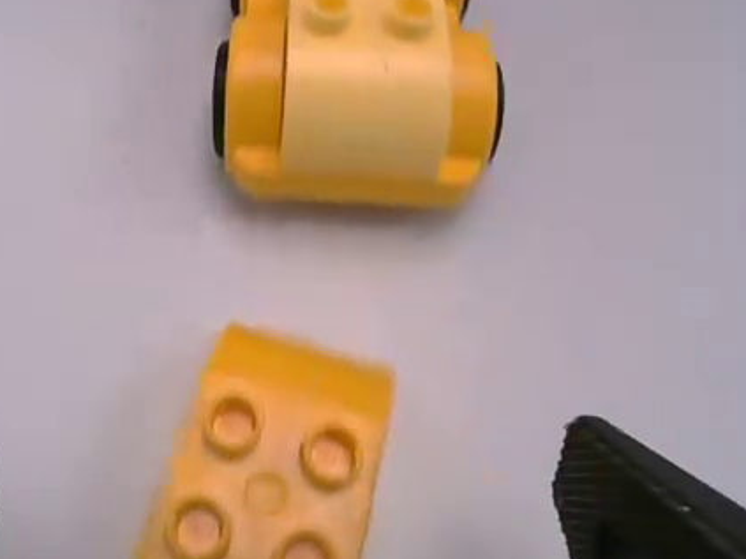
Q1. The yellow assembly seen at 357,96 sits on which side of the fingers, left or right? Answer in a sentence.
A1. For the yellow assembly seen at 357,96, it's right.

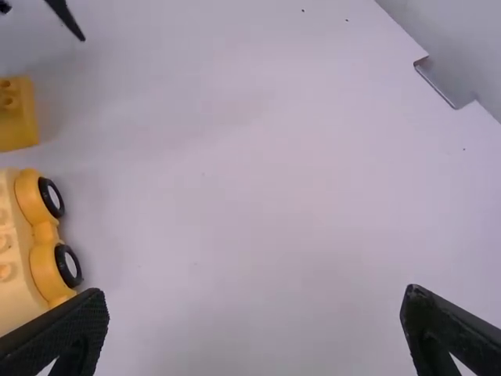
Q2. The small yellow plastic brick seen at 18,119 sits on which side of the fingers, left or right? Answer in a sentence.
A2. For the small yellow plastic brick seen at 18,119, it's left.

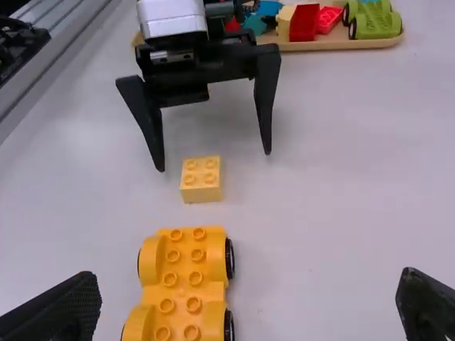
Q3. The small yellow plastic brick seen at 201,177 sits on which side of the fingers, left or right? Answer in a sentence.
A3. For the small yellow plastic brick seen at 201,177, it's left.

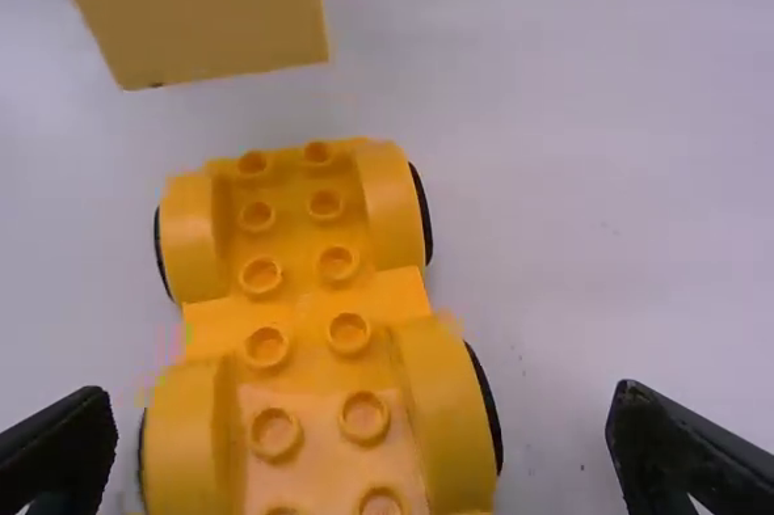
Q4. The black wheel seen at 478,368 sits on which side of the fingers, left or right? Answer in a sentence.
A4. For the black wheel seen at 478,368, it's right.

